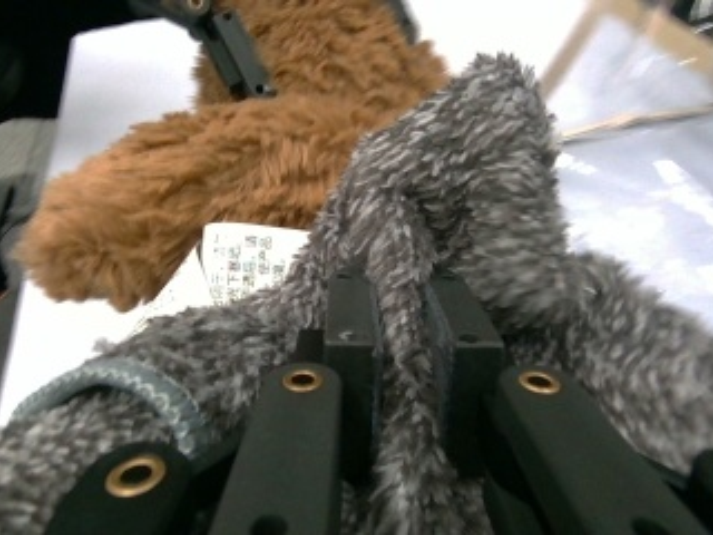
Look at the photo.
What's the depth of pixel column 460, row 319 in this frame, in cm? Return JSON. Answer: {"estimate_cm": 7.8}
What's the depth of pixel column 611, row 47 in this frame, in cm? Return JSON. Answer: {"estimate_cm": 43.3}
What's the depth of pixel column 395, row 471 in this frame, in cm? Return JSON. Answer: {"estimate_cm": 7.4}
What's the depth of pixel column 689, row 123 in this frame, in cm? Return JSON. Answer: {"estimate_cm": 35.5}
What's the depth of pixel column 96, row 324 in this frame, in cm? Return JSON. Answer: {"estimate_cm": 24.1}
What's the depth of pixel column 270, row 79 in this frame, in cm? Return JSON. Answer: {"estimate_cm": 17.7}
